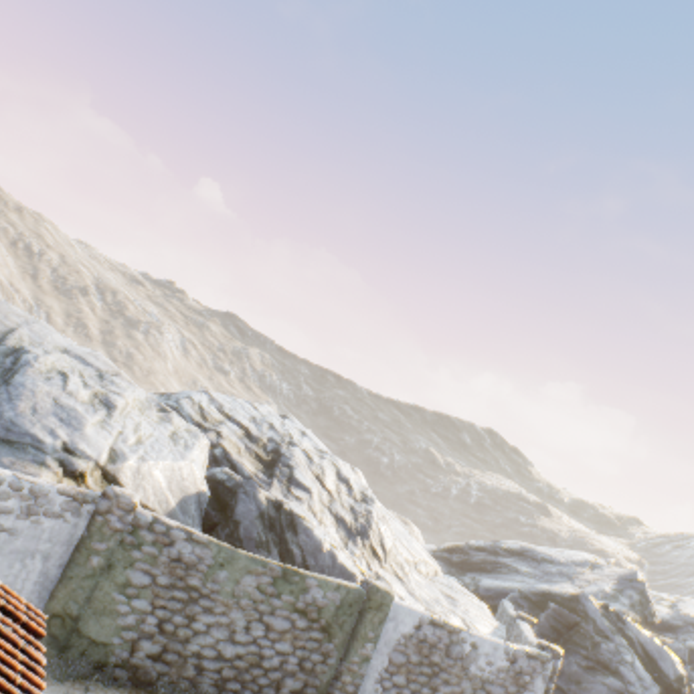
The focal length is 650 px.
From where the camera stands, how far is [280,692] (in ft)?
47.9

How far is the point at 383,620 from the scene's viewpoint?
15.4 meters

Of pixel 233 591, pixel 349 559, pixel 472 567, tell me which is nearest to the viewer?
pixel 233 591

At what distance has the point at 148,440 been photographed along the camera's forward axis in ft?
55.2

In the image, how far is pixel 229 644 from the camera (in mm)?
14143

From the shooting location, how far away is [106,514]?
43.2ft

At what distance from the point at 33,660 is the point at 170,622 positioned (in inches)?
366

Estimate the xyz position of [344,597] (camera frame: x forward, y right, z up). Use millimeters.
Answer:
(15176, 40, -5695)

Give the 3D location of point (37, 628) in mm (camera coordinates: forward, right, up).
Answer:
(5587, -2455, -2251)

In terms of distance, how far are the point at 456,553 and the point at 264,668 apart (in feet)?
85.6

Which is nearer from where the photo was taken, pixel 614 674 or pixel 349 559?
pixel 349 559

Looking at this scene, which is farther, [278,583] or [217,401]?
[217,401]

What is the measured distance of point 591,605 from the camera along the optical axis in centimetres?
2720

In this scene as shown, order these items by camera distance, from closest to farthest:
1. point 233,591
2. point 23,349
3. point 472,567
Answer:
1. point 233,591
2. point 23,349
3. point 472,567

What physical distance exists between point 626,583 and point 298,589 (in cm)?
2515

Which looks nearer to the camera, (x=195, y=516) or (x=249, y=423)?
(x=195, y=516)

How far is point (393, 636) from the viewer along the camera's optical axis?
51.4ft

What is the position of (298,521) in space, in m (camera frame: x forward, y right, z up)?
(18.07, -1.22, -4.70)

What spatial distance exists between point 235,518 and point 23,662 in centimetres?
1282

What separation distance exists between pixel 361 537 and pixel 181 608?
414 inches

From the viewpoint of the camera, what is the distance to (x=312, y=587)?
14.9m

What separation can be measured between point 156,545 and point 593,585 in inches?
1028

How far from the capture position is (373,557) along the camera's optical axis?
2333 centimetres
